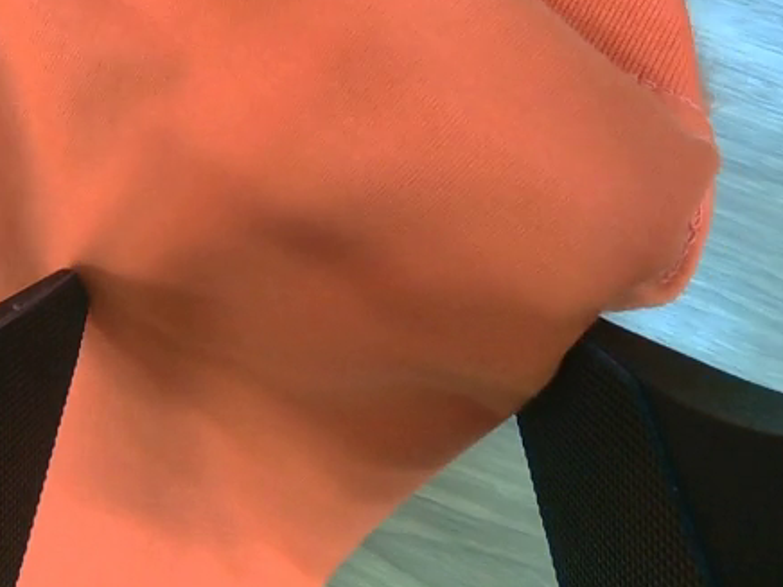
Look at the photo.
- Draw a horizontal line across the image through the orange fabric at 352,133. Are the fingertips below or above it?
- The fingertips appear below the orange fabric at 352,133 in the image.
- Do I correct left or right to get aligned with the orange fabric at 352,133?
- It's right for the orange fabric at 352,133.
